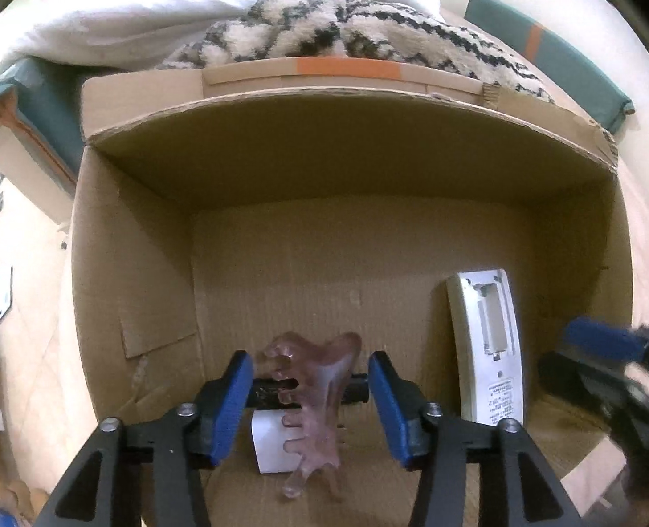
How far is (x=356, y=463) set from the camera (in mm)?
147

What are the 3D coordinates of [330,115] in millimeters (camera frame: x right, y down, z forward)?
(3, -51, 84)

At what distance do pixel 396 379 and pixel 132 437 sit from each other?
0.096 m

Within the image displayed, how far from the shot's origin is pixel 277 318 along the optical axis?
167 millimetres

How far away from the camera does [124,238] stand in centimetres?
9.0

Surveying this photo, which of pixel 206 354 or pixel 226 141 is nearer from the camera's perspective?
pixel 226 141

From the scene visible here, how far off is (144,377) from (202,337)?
0.071 metres

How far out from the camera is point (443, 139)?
0.102m

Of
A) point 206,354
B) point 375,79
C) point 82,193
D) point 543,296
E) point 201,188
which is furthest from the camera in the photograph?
point 375,79

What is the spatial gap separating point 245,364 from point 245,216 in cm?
9.9

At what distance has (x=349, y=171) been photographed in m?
0.136

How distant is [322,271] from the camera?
173 millimetres

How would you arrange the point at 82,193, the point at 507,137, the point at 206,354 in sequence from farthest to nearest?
1. the point at 206,354
2. the point at 507,137
3. the point at 82,193

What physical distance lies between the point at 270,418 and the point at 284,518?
0.063m

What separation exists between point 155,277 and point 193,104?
0.085 meters

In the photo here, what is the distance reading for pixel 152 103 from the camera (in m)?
0.112

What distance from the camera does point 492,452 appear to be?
57mm

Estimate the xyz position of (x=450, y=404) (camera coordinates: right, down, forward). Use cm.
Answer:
(9.5, 10.2, 16.9)

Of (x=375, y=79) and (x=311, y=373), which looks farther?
(x=375, y=79)

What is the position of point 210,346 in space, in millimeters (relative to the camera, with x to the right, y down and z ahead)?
(-74, 53, 161)

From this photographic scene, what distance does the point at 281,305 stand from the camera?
0.552 feet

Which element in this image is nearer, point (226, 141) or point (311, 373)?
point (226, 141)

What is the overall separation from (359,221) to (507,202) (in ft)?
0.439
